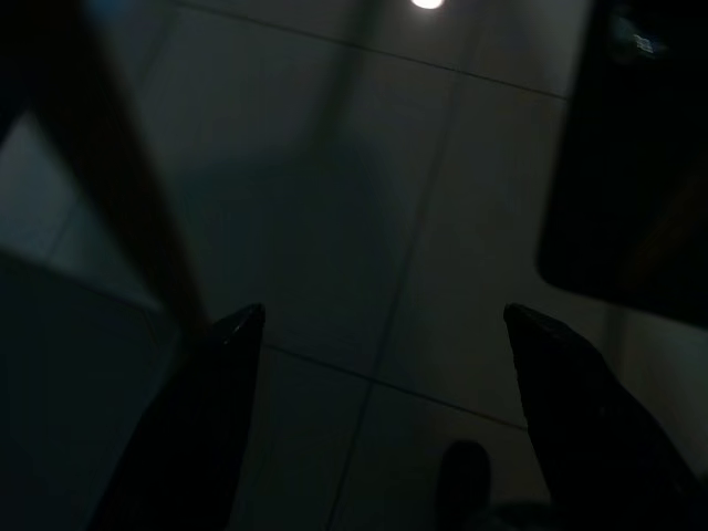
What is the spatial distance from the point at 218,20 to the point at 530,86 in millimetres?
602

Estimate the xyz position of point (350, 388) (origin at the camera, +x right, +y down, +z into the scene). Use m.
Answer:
(-0.007, 0.183, 0.664)

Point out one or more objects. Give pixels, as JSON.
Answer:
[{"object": "tiled floor", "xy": [365, 222]}]

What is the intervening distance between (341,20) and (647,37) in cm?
56.9

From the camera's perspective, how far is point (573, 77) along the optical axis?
802 millimetres

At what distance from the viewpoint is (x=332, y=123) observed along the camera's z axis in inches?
31.64

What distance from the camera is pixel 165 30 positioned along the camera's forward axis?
83.9 centimetres

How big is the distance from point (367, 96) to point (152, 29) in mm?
437

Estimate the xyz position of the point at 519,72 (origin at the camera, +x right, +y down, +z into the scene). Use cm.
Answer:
(30.3, -35.7, 81.0)

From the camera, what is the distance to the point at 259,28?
0.842 meters

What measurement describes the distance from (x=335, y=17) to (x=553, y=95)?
435mm

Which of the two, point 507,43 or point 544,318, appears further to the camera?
point 507,43

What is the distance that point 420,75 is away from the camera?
2.680 feet

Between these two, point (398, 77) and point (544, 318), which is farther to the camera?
point (398, 77)

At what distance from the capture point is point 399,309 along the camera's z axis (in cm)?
69.6

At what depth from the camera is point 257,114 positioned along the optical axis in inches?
31.84

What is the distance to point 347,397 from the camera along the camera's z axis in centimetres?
66.1
